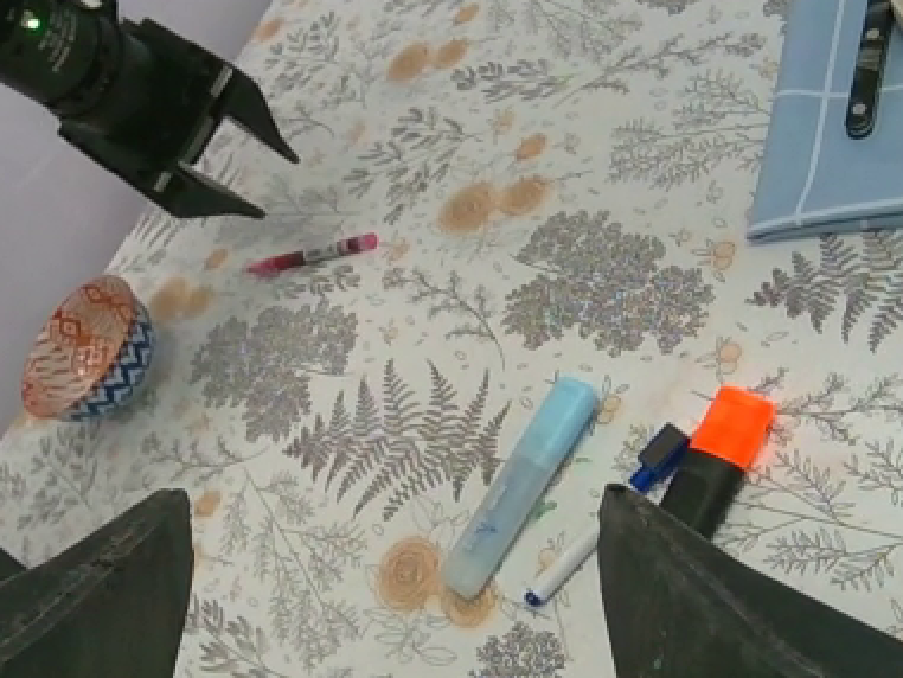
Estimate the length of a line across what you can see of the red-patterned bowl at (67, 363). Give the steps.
Real size ≈ 10.8 cm
Edge pixels: (51, 416), (133, 294)
Apparent size = √((133 − 51)² + (416 − 294)²) = 147 px
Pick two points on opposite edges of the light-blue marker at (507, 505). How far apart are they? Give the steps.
Real size ≈ 11.8 cm
Edge pixels: (456, 590), (584, 382)
Apparent size = √((584 − 456)² + (590 − 382)²) = 244 px
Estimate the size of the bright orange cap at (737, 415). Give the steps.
Real size ≈ 3.2 cm
Edge pixels: (721, 457), (747, 391)
Apparent size = √((747 − 721)² + (457 − 391)²) = 71 px
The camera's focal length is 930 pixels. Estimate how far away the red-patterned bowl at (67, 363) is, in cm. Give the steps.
Distance = focal length × real size ÷ apparent size = 930 × 10.8 ÷ 147 = 68.3 cm
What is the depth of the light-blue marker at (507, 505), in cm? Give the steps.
Distance = focal length × real size ÷ apparent size = 930 × 11.8 ÷ 244 = 45.0 cm
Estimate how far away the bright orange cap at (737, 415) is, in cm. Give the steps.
Distance = focal length × real size ÷ apparent size = 930 × 3.2 ÷ 71 = 41.9 cm
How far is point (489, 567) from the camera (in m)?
0.45
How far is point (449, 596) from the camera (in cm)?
45.9
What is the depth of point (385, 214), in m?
0.63
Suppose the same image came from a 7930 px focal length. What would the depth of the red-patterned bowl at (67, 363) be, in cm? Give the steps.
Distance = focal length × real size ÷ apparent size = 7930 × 10.8 ÷ 147 = 582.6 cm
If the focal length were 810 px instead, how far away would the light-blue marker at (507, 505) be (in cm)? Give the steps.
Distance = focal length × real size ÷ apparent size = 810 × 11.8 ÷ 244 = 39.2 cm
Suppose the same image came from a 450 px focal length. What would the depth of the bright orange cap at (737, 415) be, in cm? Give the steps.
Distance = focal length × real size ÷ apparent size = 450 × 3.2 ÷ 71 = 20.3 cm
